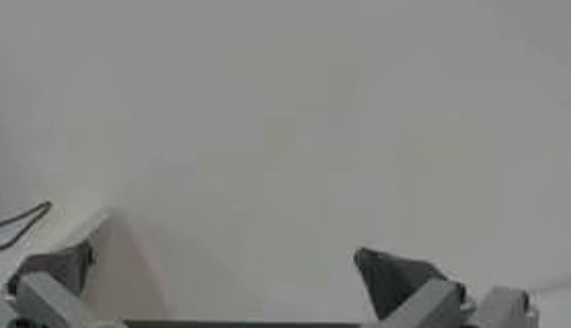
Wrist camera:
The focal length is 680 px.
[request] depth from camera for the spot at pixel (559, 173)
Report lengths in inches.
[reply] approx. 28.6 in
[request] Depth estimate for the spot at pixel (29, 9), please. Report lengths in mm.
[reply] approx. 769 mm
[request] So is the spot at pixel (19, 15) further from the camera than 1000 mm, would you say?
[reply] no
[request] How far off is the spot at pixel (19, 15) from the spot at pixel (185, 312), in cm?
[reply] approx. 40.9 cm
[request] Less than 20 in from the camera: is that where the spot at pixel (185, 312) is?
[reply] no
